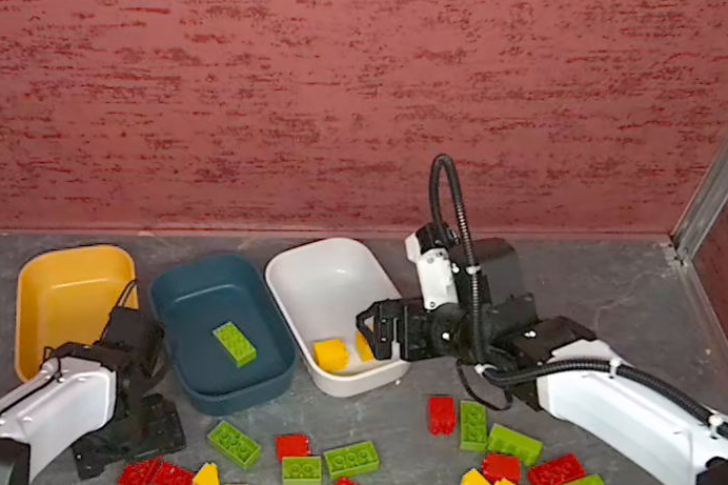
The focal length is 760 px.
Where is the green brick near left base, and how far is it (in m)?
(242, 352), 1.073 m
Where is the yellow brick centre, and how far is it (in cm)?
(330, 355), 105.6 cm
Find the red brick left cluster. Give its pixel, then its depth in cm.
(174, 483), 94.6 cm
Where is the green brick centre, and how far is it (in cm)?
(361, 458), 96.5 cm
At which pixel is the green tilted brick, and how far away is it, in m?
(225, 436), 0.985 m
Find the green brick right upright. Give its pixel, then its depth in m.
(473, 416), 1.012 m
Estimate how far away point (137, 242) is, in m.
1.228
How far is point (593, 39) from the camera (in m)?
0.997
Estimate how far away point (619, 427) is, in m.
0.591
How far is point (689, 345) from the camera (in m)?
1.113
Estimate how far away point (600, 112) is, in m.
1.093
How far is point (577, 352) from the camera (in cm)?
64.5
